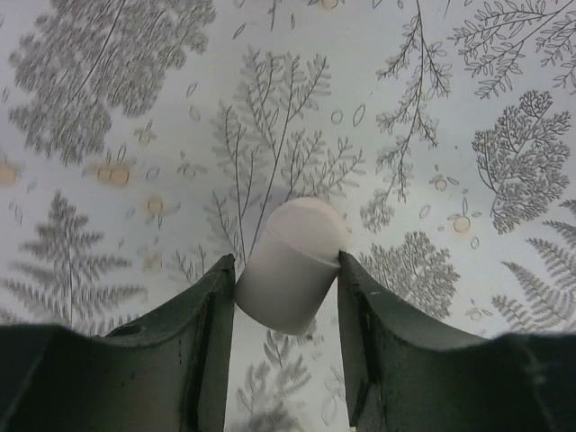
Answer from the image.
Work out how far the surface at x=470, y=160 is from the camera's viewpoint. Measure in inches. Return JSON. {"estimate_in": 7.4}
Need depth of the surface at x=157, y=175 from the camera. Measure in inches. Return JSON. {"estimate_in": 7.3}
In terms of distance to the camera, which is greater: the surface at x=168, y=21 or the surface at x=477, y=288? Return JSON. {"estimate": "surface at x=477, y=288"}
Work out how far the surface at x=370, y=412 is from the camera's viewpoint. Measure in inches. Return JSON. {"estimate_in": 3.4}
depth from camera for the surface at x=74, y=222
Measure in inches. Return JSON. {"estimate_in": 7.5}
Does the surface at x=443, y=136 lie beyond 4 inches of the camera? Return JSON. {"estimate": true}
